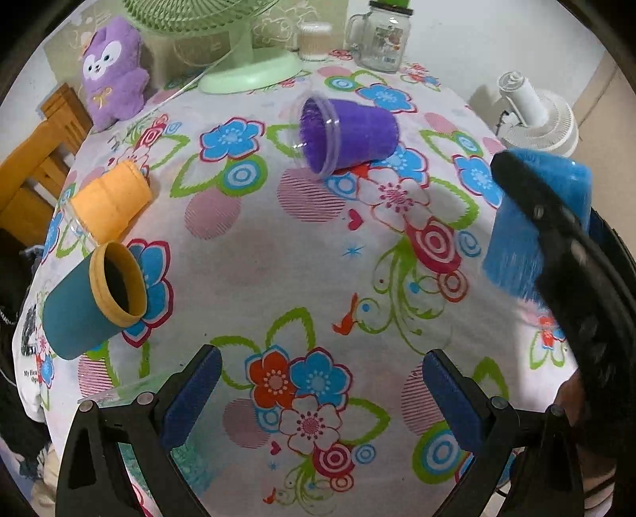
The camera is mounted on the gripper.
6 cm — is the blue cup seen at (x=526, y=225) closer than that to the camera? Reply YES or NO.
NO.

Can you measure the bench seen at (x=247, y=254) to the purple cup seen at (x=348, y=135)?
11.8 cm.

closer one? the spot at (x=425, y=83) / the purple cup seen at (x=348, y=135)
The purple cup seen at (x=348, y=135).

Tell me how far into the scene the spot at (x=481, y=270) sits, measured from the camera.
18.5 cm.

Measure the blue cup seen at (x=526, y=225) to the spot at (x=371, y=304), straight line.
11.7 cm.

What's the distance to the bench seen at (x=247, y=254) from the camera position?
18.0 cm.

